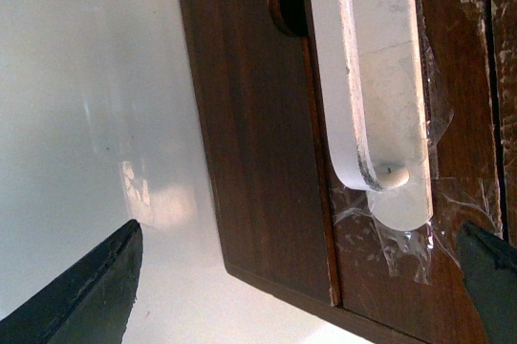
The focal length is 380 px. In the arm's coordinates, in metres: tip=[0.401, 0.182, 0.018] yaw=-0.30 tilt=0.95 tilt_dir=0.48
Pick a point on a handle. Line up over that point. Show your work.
Handle: pixel (366, 33)
Where the gripper would land: (64, 199)
Gap right in the picture ≈ 0.045 m
Gap up in the picture ≈ 0.070 m
Picture right, in the arm's axes = (cos(yaw), sin(yaw)) = (cos(-0.30), sin(-0.30)) = (0.955, -0.296)
Picture up, in the arm's axes = (-sin(yaw), cos(yaw)) = (0.296, 0.955)
Move = gap right × picture right + gap up × picture up = 0.045 × (0.955, -0.296) + 0.070 × (0.296, 0.955) = (0.064, 0.054) m
Target = tip + move = (0.401, 0.182) + (0.064, 0.054) = (0.465, 0.236) m
Length of the move = √(0.064² + 0.054²) = 0.084 m
Lined up already (within 0.02 m)? 0.084 ≥ 0.02, so no
